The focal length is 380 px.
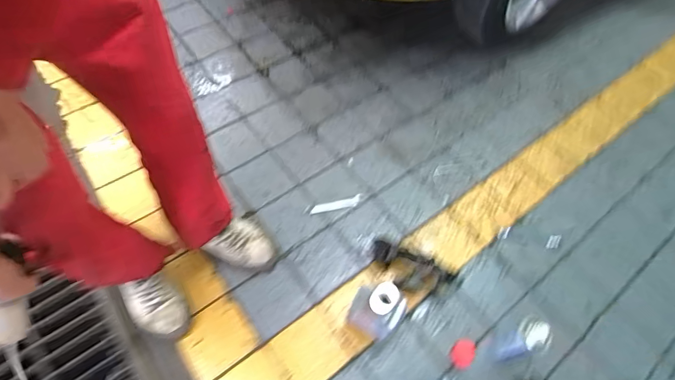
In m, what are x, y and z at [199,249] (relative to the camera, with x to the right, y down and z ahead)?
(-0.350, 0.150, 0.987)

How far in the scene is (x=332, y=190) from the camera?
1.11m

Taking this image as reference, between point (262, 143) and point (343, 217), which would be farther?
point (262, 143)

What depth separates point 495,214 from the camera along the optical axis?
114.3 centimetres

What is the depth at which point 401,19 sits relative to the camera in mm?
1385

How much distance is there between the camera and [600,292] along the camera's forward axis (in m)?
0.99

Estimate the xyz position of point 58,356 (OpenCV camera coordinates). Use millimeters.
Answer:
(-642, 383, 903)

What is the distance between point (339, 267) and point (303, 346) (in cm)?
21.1

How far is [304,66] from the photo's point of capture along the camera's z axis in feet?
4.54

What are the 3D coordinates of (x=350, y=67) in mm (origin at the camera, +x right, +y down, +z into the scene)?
(48, -445, 1397)

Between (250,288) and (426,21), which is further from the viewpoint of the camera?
(426,21)

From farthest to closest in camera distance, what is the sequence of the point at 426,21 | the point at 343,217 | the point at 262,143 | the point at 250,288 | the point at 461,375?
the point at 426,21 > the point at 262,143 > the point at 343,217 > the point at 250,288 > the point at 461,375

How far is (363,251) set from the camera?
3.365 feet

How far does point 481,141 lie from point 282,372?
2.873 feet

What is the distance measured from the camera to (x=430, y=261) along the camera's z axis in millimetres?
967

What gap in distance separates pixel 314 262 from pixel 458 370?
0.43 m

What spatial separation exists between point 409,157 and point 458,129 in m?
0.20

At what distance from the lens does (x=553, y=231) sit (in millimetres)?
1131

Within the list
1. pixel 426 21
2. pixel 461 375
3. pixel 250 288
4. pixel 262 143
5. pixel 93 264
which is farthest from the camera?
pixel 426 21

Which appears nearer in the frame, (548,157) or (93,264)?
(93,264)

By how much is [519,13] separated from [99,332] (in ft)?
5.21

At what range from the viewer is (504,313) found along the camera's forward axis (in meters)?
0.97

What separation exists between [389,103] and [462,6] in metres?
0.40
